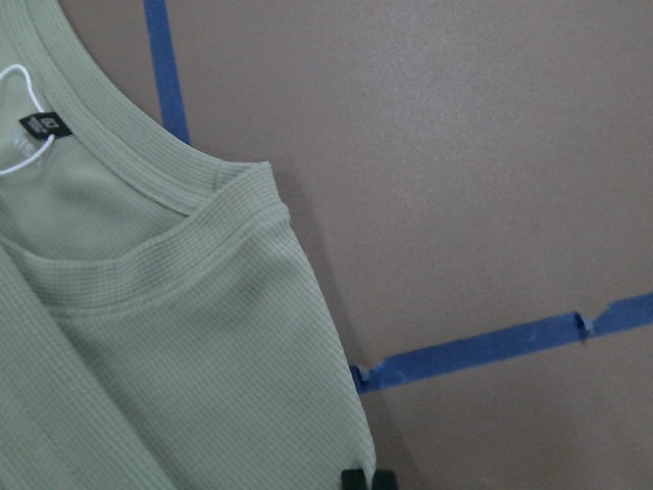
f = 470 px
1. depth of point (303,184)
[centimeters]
Its depth is about 18.2 centimeters.
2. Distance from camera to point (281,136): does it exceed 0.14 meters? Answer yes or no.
Yes.
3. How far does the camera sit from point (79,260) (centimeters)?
Around 18.1 centimeters.
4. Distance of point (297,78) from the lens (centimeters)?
Point (297,78) sits about 19.7 centimeters away.
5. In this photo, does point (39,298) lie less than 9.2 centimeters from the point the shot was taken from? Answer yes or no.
No.
